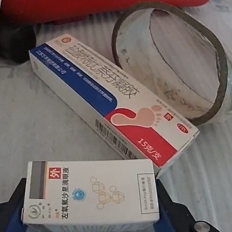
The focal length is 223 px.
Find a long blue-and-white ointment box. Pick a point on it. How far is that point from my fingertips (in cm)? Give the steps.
Where the fingertips would meet: at (93, 186), depth ≈ 12.9 cm
Long blue-and-white ointment box: at (114, 95), depth ≈ 13.6 cm
Forward = object depth - fingertip depth = 13.6 - 12.9 = 0.7 cm
Right of the fingertips ≈ 1.3 cm
Down from the fingertips ≈ -5.5 cm
Straight-line distance = √(forward² + right² + down²) = √(0.7² + 1.3² + (-5.5)²) = 5.7 cm
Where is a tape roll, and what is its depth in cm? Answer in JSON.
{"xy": [172, 59], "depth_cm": 19.4}
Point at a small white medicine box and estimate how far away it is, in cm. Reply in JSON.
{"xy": [92, 196], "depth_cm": 9.3}
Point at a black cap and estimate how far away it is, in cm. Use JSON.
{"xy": [15, 41], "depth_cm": 17.2}
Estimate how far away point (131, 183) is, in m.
0.10
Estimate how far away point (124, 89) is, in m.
0.14
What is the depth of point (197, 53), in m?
0.20
